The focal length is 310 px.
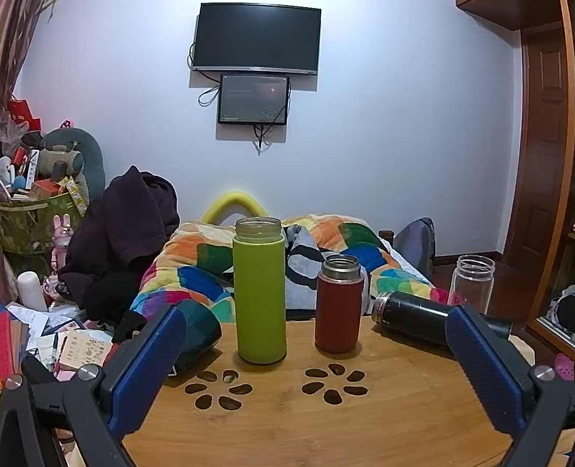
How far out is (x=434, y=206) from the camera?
210.1cm

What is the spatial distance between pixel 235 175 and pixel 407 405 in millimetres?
1726

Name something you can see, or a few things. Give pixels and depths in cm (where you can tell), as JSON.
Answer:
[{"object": "black cup", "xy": [424, 313], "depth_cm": 39.9}, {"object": "shorter red cup", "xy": [338, 305], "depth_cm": 38.3}, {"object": "clear glass cup", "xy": [472, 283]}, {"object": "tall green cup", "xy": [259, 290], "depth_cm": 35.6}, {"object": "wooden table", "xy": [316, 442], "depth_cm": 25.1}, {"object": "dark teal cup", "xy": [197, 333], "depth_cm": 35.9}]

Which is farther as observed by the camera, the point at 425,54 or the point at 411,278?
the point at 425,54

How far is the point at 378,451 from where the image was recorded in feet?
0.76

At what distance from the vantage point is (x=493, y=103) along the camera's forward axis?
75.46 inches

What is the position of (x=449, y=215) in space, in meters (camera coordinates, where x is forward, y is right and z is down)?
(2.144, 1.226, -0.126)

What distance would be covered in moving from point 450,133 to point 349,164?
82.3 cm

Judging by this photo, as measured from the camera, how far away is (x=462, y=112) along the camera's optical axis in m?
1.91

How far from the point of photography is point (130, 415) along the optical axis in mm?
69

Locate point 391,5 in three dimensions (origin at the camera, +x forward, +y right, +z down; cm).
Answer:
(162.0, 67.0, -155.1)

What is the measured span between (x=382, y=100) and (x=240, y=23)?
1020 millimetres

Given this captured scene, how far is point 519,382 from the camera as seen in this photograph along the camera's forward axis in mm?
58

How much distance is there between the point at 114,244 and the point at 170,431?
0.81 metres

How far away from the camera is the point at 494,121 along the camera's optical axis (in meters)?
1.96

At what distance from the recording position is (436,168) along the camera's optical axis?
201.6 cm

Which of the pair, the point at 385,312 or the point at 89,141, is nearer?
the point at 385,312

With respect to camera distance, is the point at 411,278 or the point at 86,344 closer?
the point at 86,344
